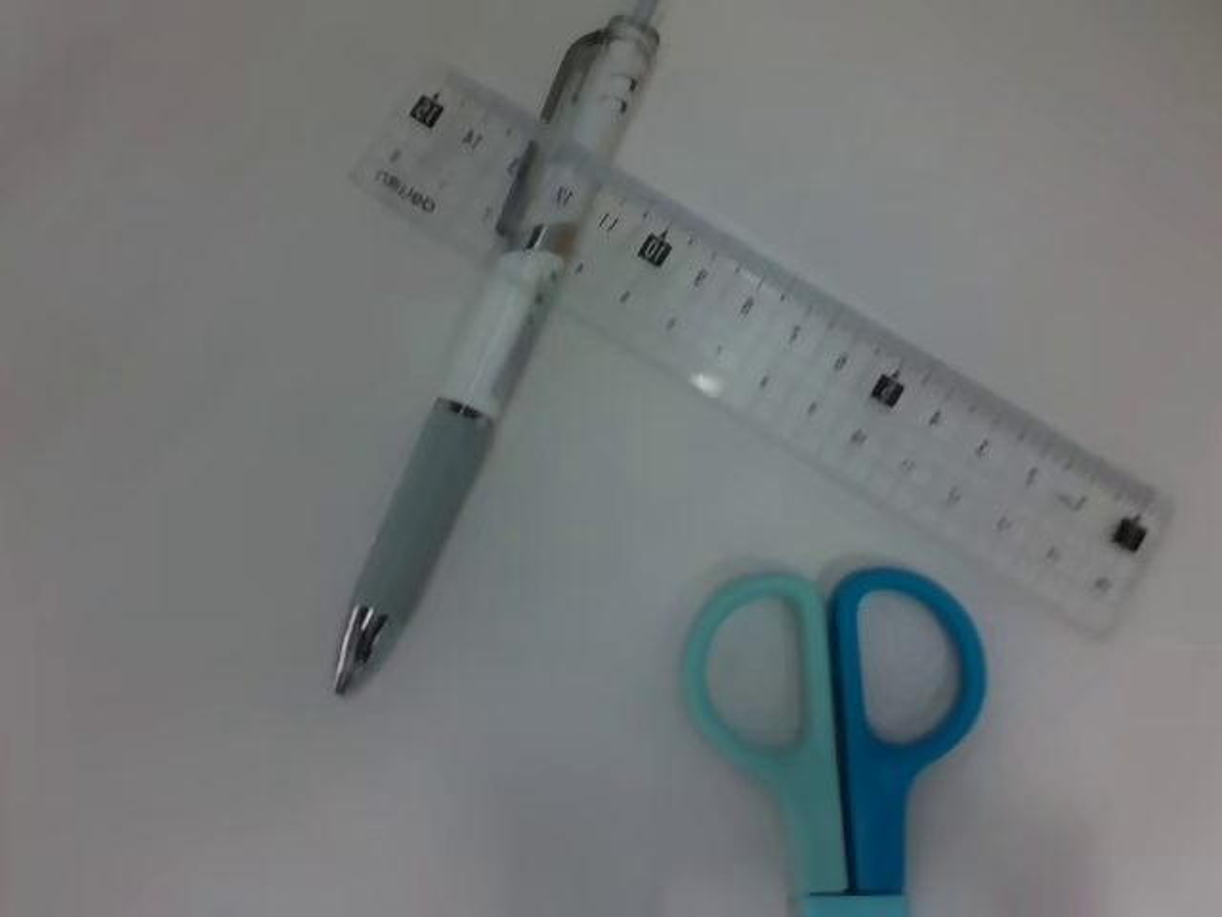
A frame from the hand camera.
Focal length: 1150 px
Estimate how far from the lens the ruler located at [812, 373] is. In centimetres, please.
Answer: Roughly 21.4 cm.
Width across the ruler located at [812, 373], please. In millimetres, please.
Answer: Roughly 29 mm.
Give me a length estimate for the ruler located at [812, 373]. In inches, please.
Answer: Roughly 6.4 in.
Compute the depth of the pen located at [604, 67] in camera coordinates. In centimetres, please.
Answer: Roughly 22.4 cm.
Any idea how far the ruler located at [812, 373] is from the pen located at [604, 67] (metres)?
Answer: Roughly 0.072 m.
